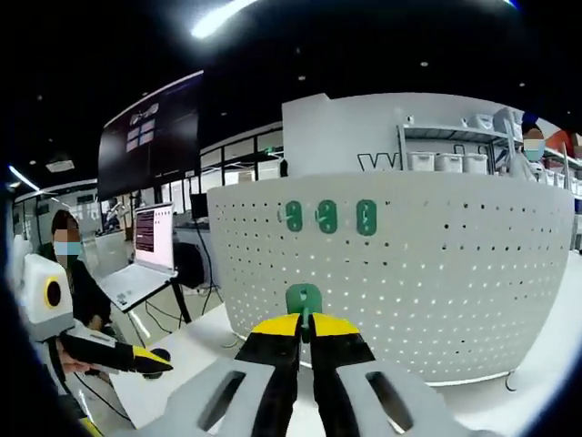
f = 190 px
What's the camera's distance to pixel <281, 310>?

About 32.5 centimetres.

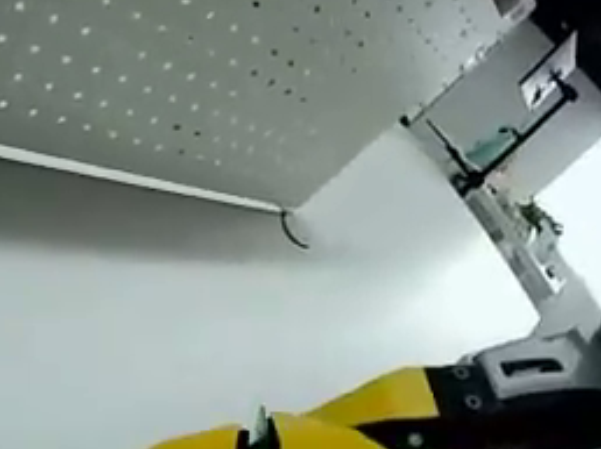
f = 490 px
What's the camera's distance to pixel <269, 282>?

About 51.6 centimetres.

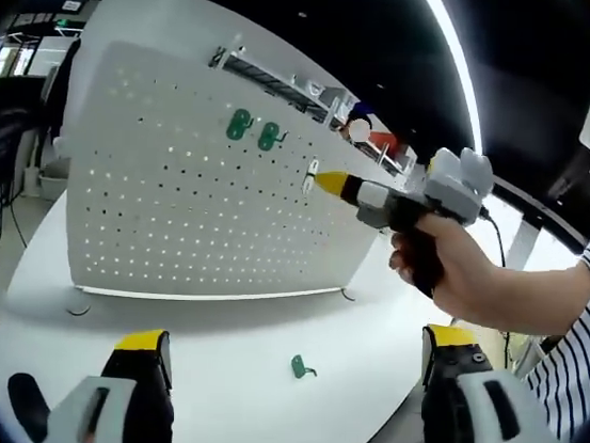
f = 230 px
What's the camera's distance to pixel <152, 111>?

About 21.1 centimetres.

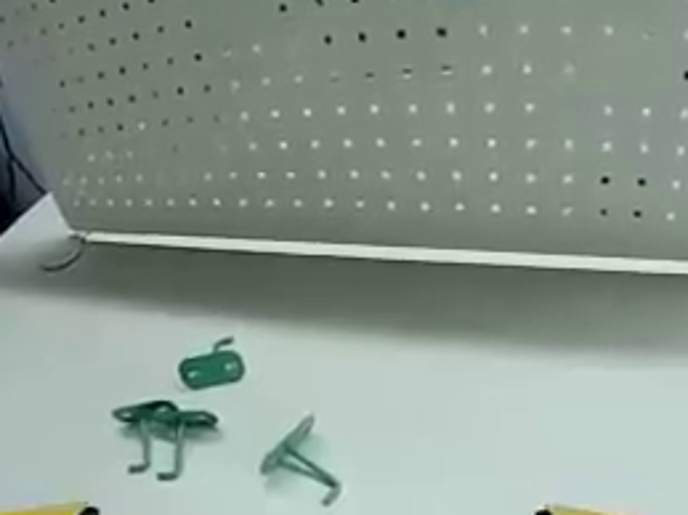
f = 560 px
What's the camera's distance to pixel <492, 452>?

About 29.0 centimetres.

